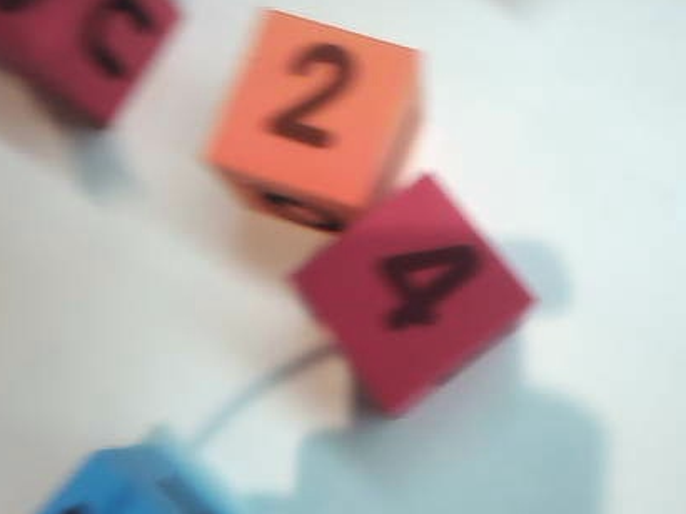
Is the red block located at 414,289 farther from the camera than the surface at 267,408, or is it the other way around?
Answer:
surface at 267,408
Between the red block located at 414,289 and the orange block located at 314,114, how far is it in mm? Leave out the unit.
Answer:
60
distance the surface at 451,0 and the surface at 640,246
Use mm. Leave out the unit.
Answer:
112
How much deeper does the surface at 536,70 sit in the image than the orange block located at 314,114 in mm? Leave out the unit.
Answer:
47
